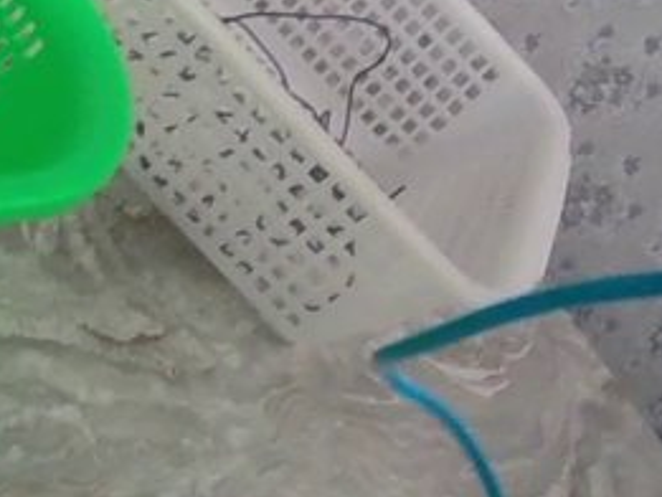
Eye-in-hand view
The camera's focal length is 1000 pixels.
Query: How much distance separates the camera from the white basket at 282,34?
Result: 0.596 m.
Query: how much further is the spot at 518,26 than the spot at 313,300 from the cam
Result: 0.318 m.
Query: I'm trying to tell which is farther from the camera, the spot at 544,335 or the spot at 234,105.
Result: The spot at 544,335.
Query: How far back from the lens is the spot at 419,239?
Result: 0.370 m.
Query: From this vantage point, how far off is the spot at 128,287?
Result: 0.407 m.
